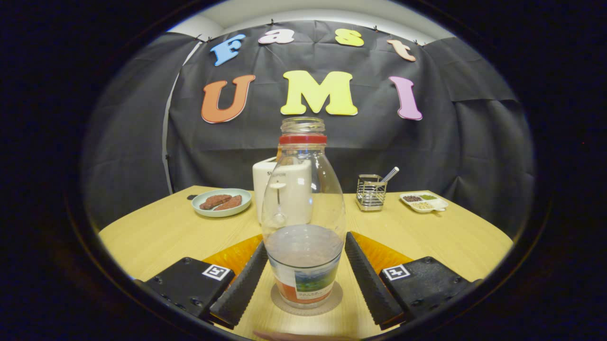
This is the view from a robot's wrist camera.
Please determine whether pixel (298, 100) is closer to the camera than the utensil seen at (391, 174). (yes/no)
No.
Tell me the distance from the viewpoint to the small white divided dish seen at (423, 201). Measure in centimetres. Answer in a sentence.
It's about 41.3 cm away.
What depth would a depth sensor at the camera report for pixel (437, 158) in centimetres? Tell me briefly.
Looks like 61.4 cm.
What's the z-distance of pixel (377, 269) from the camera in centimetres? Tell me briefly.
Maybe 7.8 cm.
which is deeper pixel (348, 159) or pixel (287, 140)
Answer in a sentence.
I think pixel (348, 159).
For this image, determine the depth of pixel (221, 224). Measure in centimetres. Tell me briefly.
31.5 cm from the camera.
